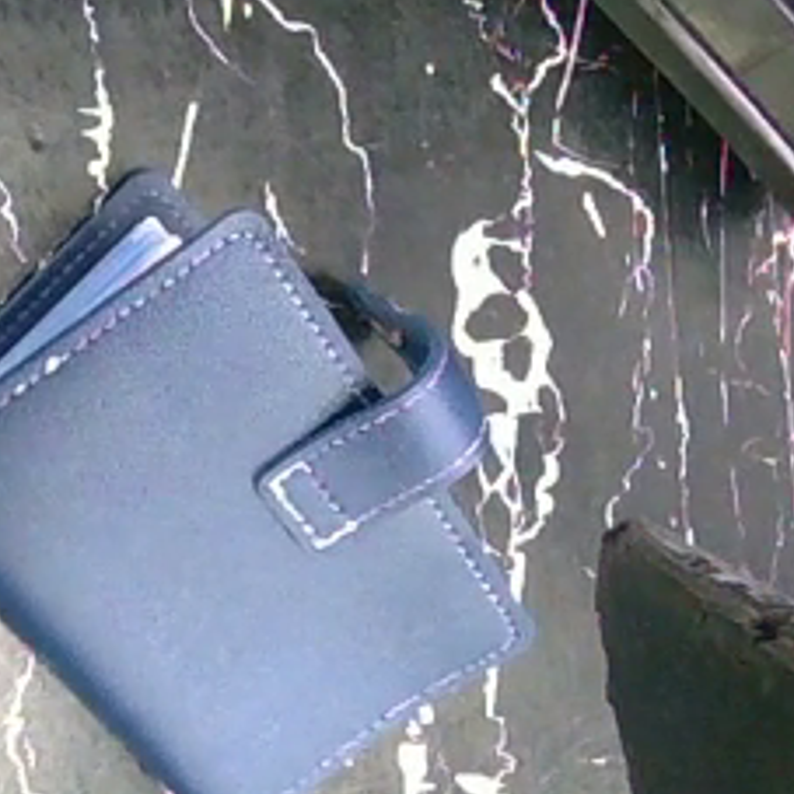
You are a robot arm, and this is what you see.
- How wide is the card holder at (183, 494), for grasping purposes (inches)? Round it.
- 4 in, roughly.
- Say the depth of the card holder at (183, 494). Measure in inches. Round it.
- The card holder at (183, 494) sits about 9 in away.
